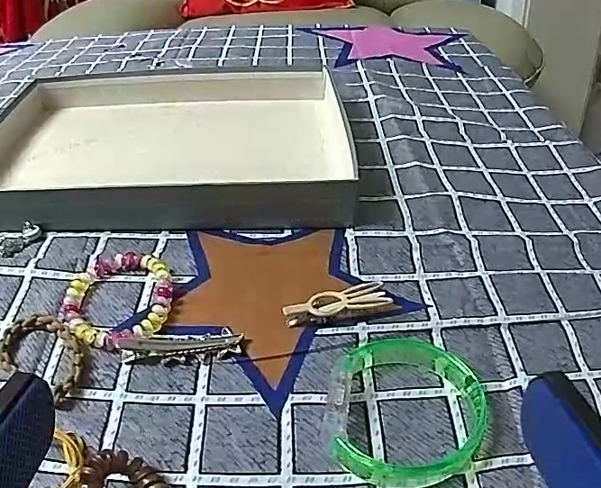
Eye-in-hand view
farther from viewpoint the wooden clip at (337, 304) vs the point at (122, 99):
the point at (122, 99)
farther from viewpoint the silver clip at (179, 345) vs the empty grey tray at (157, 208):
the empty grey tray
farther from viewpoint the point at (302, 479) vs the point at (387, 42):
the point at (387, 42)
